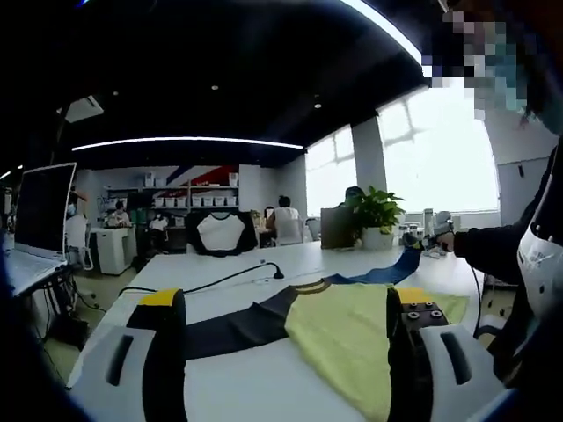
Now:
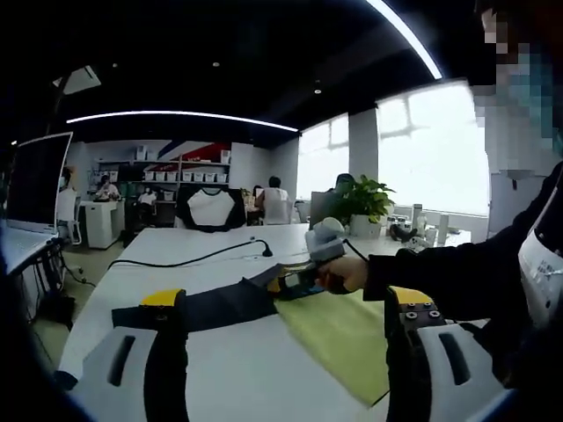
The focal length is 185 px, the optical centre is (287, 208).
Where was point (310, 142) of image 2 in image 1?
[316, 158]
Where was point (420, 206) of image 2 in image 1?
[430, 210]
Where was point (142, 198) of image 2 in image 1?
[152, 224]
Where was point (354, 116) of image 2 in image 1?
[357, 127]
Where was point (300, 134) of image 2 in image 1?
[305, 150]
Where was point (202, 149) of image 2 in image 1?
[210, 173]
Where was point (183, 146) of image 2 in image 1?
[191, 171]
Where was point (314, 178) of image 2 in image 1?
[323, 194]
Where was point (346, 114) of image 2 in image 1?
[348, 126]
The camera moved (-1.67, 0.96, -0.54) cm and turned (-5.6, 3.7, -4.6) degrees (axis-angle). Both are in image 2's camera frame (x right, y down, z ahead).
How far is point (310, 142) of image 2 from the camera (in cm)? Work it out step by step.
In image 1: (316, 158)
Lens distortion: small
Corrected for the turn = (316, 158) rotated by (5.6, -3.7, 4.6) degrees = (309, 141)
Disparity in x = 309 − 310 = -1 px, too small to triangulate
Depth ≈ 424.7 cm
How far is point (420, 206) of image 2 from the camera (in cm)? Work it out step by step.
In image 1: (430, 210)
Lens distortion: too large to triangulate
Depth ≈ 99.5 cm
